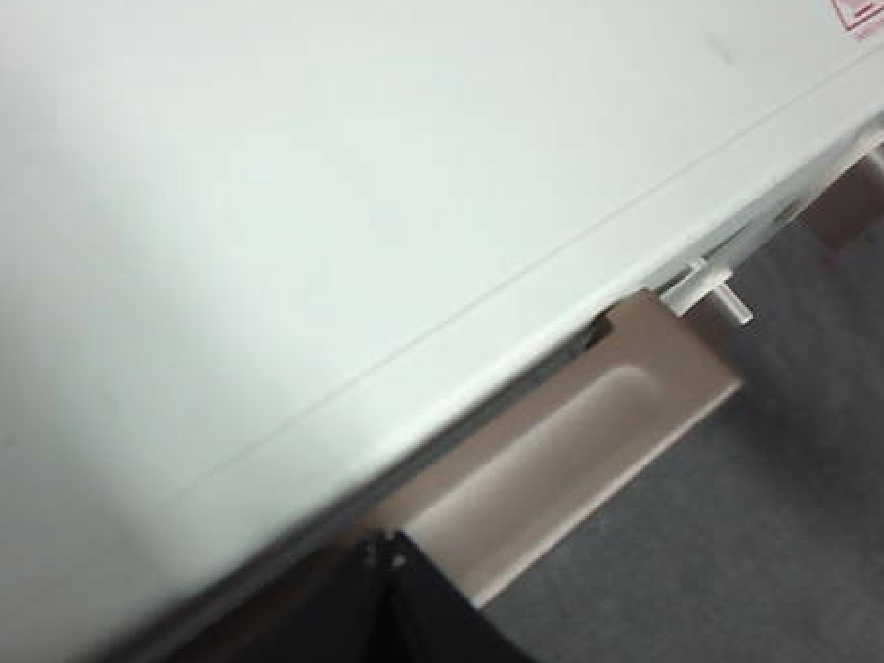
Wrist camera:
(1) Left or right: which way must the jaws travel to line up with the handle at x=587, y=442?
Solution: Right
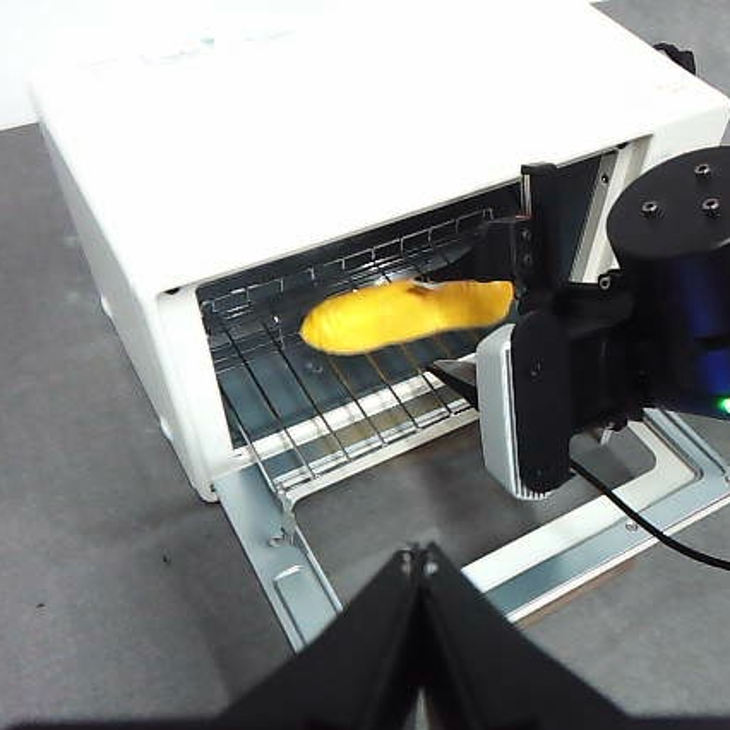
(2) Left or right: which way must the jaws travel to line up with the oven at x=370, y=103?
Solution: Left
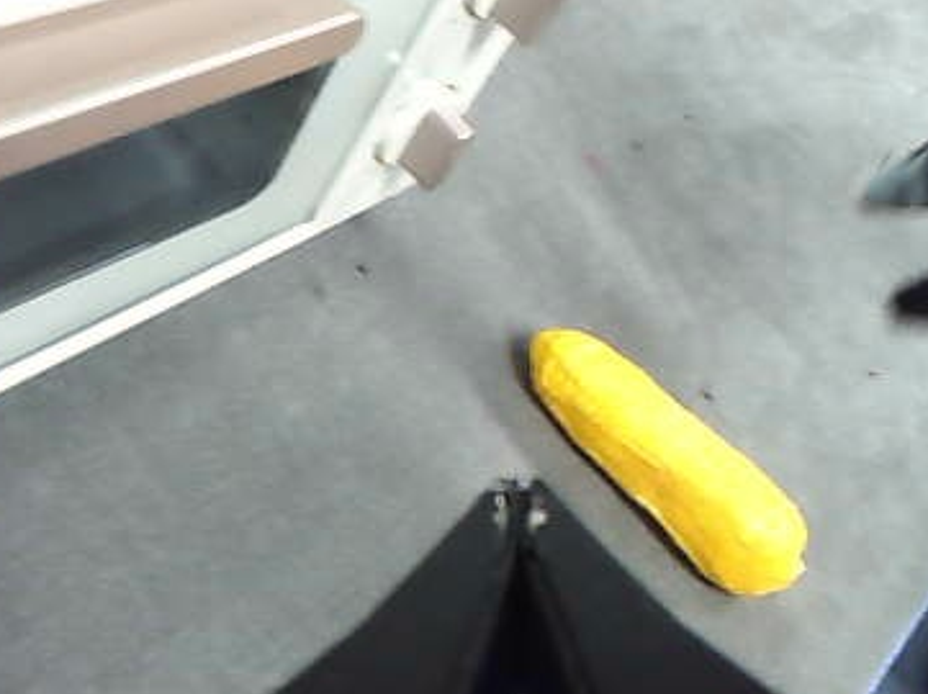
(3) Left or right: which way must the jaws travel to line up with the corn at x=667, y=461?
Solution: Right
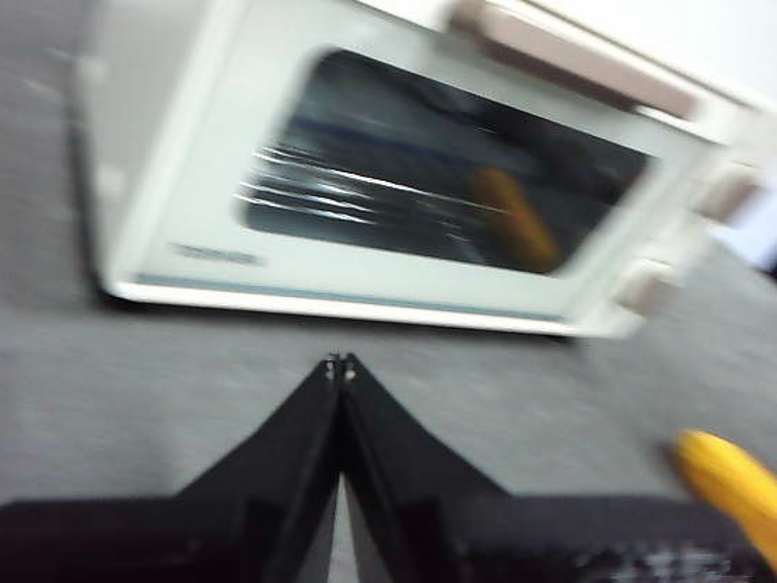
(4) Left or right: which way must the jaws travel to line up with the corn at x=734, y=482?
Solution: Right
